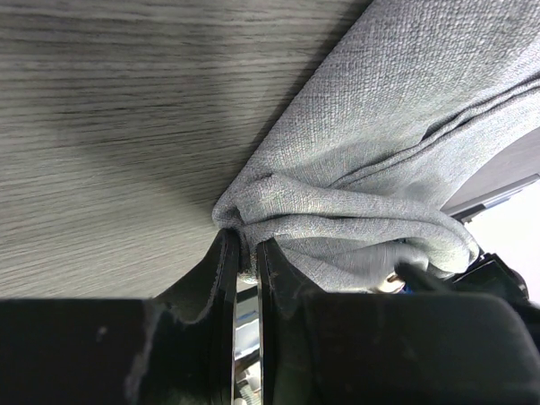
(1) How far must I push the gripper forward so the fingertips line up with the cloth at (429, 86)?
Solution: Around 8 millimeters to go.
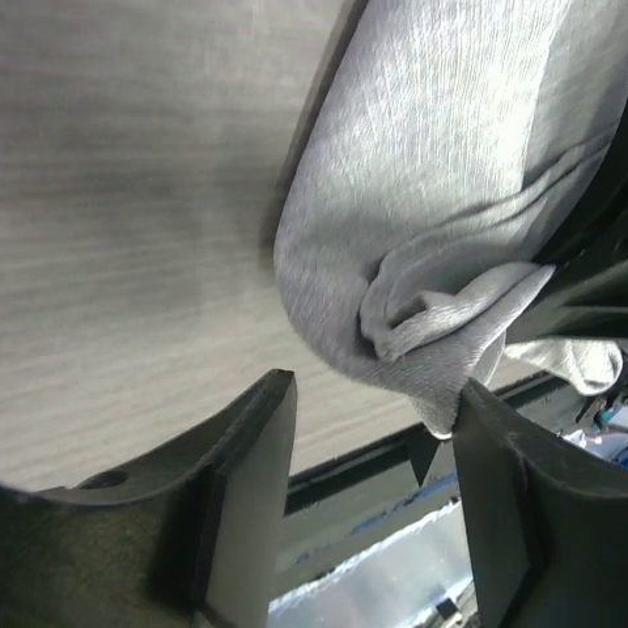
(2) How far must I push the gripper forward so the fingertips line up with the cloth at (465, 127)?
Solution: Around 72 millimeters to go.
